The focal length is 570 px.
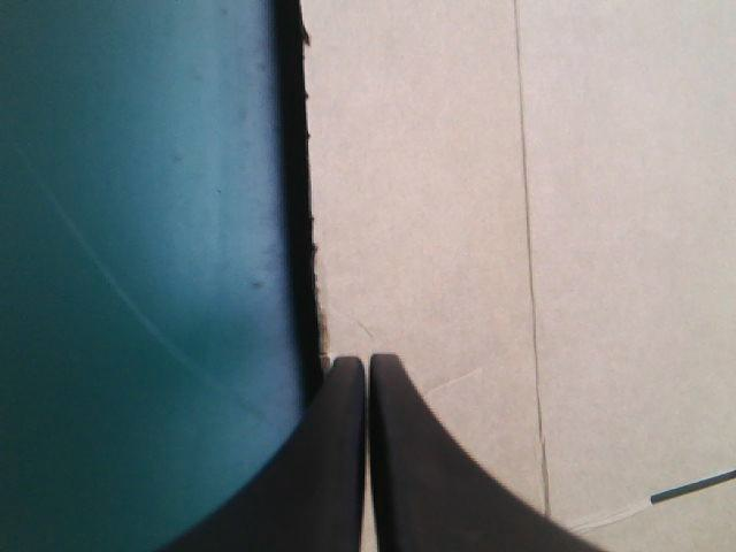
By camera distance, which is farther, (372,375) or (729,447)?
(729,447)

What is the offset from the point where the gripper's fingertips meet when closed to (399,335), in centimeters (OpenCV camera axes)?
(1.3, 0.3, 10.2)

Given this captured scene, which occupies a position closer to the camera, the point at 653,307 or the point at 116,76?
the point at 116,76

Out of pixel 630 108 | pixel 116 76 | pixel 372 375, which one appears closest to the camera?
pixel 372 375

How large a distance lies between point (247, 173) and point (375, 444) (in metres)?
0.126

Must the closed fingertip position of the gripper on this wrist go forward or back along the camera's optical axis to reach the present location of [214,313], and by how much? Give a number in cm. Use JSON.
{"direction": "forward", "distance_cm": 7.5}

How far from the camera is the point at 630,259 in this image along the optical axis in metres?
0.270

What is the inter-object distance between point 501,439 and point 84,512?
0.518 ft

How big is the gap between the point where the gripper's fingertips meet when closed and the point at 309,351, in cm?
9.1

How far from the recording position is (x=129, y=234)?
0.185 metres

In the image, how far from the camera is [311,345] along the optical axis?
20.9 cm

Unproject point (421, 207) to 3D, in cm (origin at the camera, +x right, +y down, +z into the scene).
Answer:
(2.3, -1.6, 22.7)

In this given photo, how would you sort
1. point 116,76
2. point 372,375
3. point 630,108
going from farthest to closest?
point 630,108 > point 116,76 > point 372,375

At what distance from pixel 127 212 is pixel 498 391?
0.162 m

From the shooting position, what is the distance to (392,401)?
3.72 inches

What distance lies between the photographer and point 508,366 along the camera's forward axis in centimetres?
24.3

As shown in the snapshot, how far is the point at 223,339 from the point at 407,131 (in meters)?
0.106

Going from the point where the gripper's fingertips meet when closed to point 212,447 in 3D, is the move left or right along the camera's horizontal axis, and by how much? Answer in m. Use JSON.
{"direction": "left", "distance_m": 0.053}

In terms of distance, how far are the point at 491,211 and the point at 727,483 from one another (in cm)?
20.2

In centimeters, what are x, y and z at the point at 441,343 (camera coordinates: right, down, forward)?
(3.1, 3.9, 22.9)

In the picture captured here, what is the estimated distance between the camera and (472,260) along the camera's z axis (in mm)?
236

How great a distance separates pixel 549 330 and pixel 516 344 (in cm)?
1.8

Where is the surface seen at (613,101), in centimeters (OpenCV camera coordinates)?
(11.6, -6.8, 26.6)

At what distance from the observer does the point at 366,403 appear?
9.9cm

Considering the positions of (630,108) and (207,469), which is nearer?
(207,469)

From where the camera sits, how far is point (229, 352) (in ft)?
0.646

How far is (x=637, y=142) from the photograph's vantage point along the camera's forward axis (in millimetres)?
272
